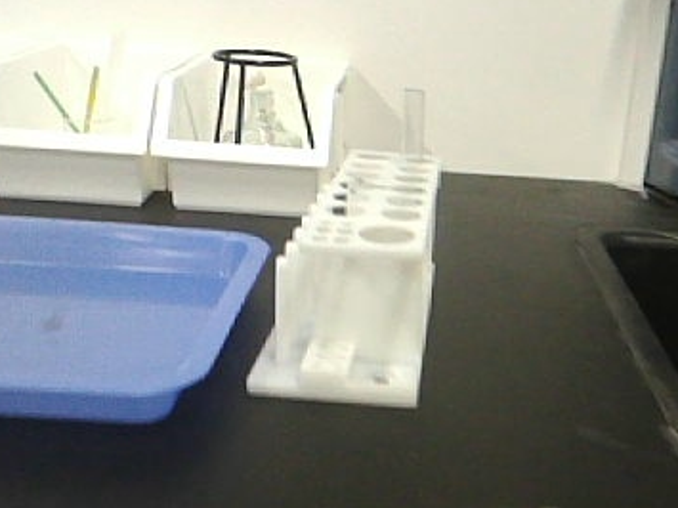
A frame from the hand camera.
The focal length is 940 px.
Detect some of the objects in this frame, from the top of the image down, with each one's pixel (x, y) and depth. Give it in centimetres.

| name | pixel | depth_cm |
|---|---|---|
| white storage bin | [203, 172] | 85.3 |
| white test tube rack | [356, 275] | 55.6 |

